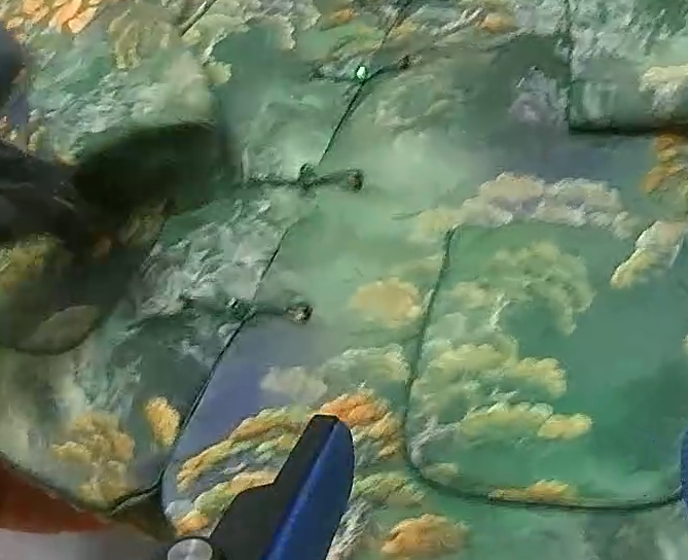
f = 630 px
Prompt: Quick one: depth of the surface at (111, 302)? (Unit: centimeters) No need to be exact. Reply in plain English.
Response: It's roughly 39 cm from the lens.

Prompt: Estimate the distance from the camera to the surface at (442, 558). (Unit: centimeters) No need to be exact. Reply in plain English.
Response: Roughly 23 cm from the viewpoint.

Prompt: How distant is the surface at (559, 487) from the surface at (137, 63)? (Unit: centimeters) No need to be exact. Reply in plain English.
Response: It comes to 45 cm.

Prompt: Let me know the depth of the surface at (496, 491). (Unit: centimeters) No need to be exact. Reply in plain English.
Response: That's 24 cm.

Prompt: The surface at (430, 274) — depth? (Unit: centimeters) No need to be exact. Reply in plain English.
Response: Estimated at 32 cm.

Prompt: If I'm looking through this camera, how far away is the surface at (137, 63)? (Unit: centimeters) No need to be exact. Reply in plain English.
Response: 49 cm, roughly.

Prompt: what depth is the surface at (670, 467) at
(Unit: centimeters) No need to be exact. Reply in plain English.
Response: Maybe 22 cm.

Prompt: depth from camera for the surface at (559, 487)
(Unit: centimeters) No need to be exact. Reply in plain English.
Response: About 23 cm.

